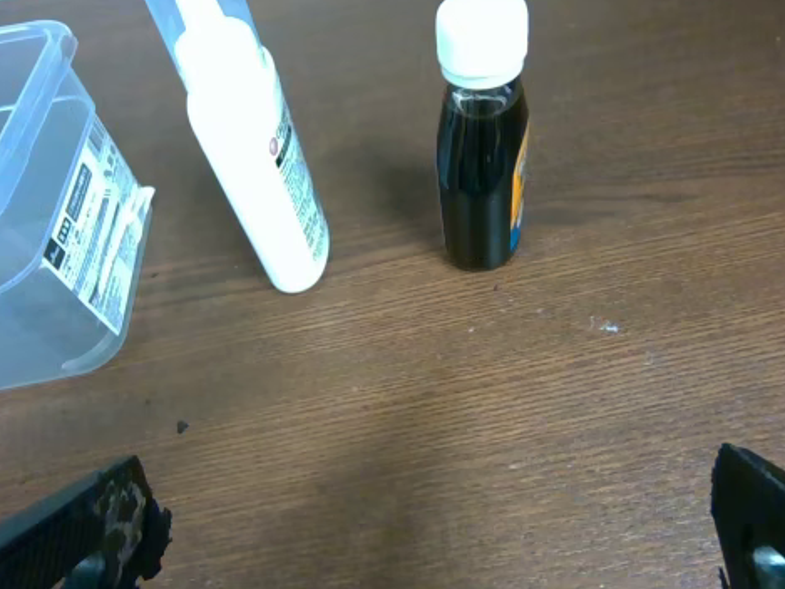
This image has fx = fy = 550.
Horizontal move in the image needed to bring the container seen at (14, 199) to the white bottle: right.
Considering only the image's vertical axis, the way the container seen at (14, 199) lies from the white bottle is down.
